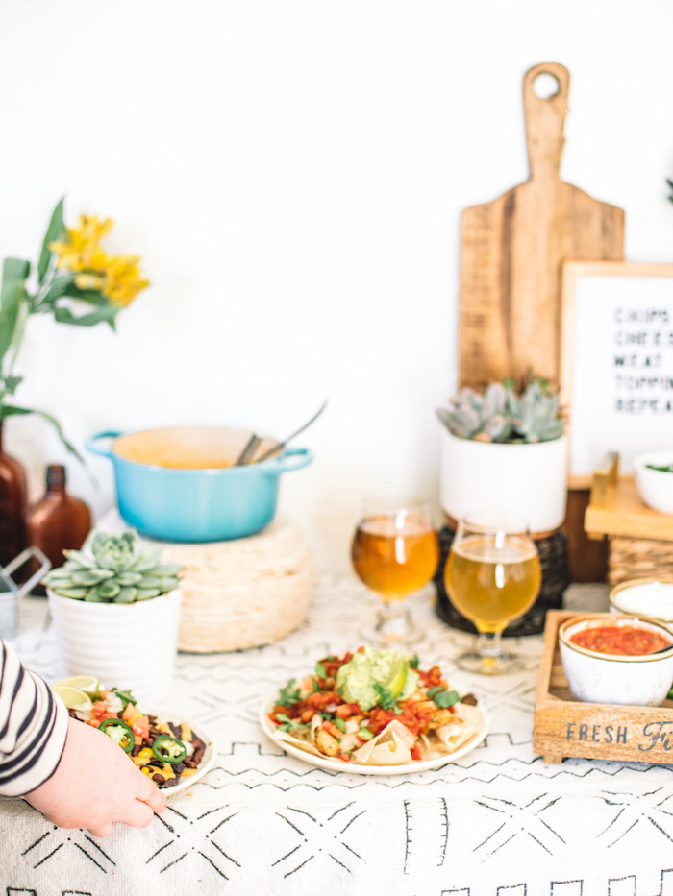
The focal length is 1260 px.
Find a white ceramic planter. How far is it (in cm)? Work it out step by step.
Pixel: (120, 641)
Edge pixels: (54, 622), (175, 658)
Size in the image = √((175 - 54)² + (658 - 622)²) = 126 px
Real size ≈ 12.7 cm
Distance = focal length × real size / size in the image = 1260 × 12.7 / 126 = 127.0 cm
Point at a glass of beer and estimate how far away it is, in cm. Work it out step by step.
Pixel: (492, 584)
Edge pixels: (488, 674), (494, 511)
Size in the image = √((494 - 488)² + (674 - 511)²) = 163 px
Real size ≈ 17.5 cm
Distance = focal length × real size / size in the image = 1260 × 17.5 / 163 = 135.3 cm
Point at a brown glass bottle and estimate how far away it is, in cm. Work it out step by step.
Pixel: (58, 519)
Edge pixels: (37, 592), (60, 464)
Size in the image = √((60 - 37)² + (592 - 464)²) = 130 px
Real size ≈ 15.8 cm
Distance = focal length × real size / size in the image = 1260 × 15.8 / 130 = 153.1 cm
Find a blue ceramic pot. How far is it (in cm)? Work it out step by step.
Pixel: (196, 493)
Edge pixels: (117, 485), (277, 496)
Size in the image = √((277 - 117)² + (496 - 485)²) = 160 px
Real size ≈ 17.9 cm
Distance = focal length × real size / size in the image = 1260 × 17.9 / 160 = 141.0 cm
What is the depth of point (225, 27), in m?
1.528
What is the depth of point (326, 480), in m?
1.639
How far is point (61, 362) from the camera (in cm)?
161.5
